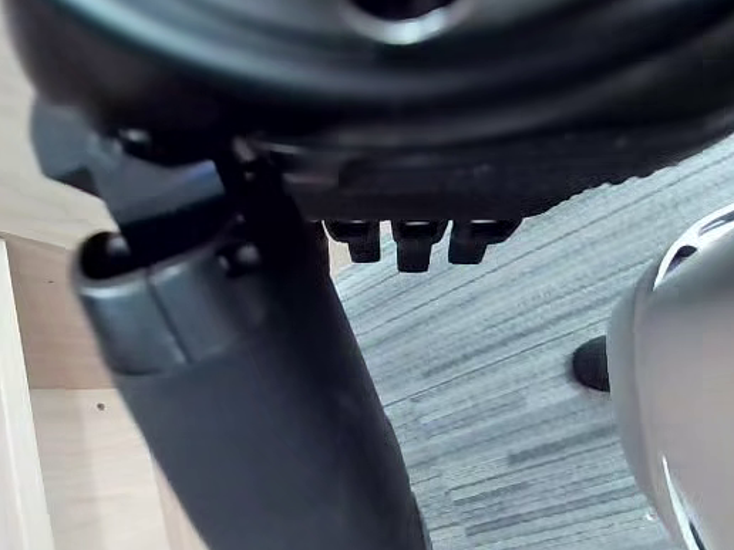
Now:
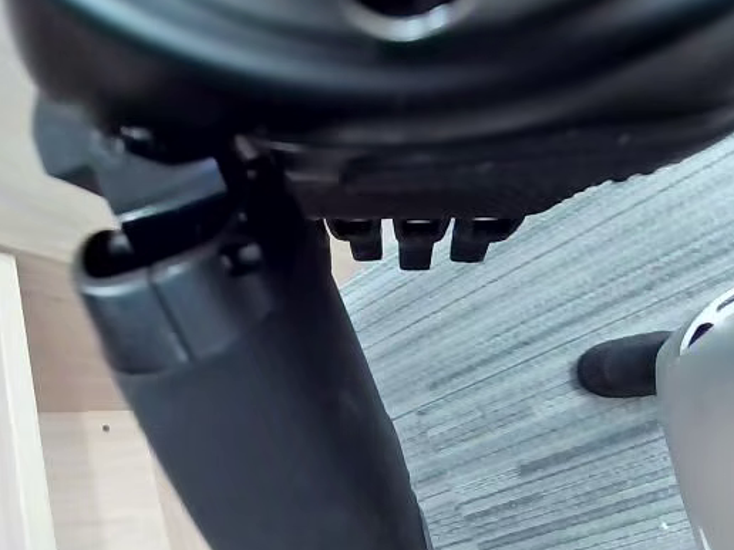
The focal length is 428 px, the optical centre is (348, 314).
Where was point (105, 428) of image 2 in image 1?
[100, 406]
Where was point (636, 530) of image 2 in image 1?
[620, 520]
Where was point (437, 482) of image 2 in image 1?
[428, 468]
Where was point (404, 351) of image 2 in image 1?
[400, 338]
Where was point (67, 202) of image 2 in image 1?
[59, 187]
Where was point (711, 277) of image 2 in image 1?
hidden
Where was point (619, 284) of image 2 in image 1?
[619, 279]
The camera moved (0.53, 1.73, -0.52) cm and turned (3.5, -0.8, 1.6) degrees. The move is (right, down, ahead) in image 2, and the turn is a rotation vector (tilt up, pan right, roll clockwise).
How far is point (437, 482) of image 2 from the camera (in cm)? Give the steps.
Match in image 1: (428, 468)
Lens distortion: small
Corrected for the turn = (428, 468) rotated by (-3.5, 0.8, -1.6) degrees = (441, 496)
Shift in y = 496 - 482 = 14 px
Pixels from centre = 496 - 314 = 182 px
Depth = (focal length · move down - pixels from centre · move ahead) / shift = (428 · 1.73 - 182 · (-0.52)) / 14 = (740.44 - (-94.64)) / 14 = 835.08 / 14 = 59.6 cm
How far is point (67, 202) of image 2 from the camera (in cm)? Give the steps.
Match in image 1: (59, 187)
Lens distortion: small
Corrected for the turn = (59, 187) rotated by (-3.5, 0.8, -1.6) degrees = (69, 224)
Shift in y = 224 - 202 = 22 px
Pixels from centre = 224 - 314 = -90 px
Depth = (focal length · move down - pixels from centre · move ahead) / shift = (428 · 1.73 - (-90) · (-0.52)) / 22 = (740.44 - 46.8) / 22 = 693.64 / 22 = 31.5 cm
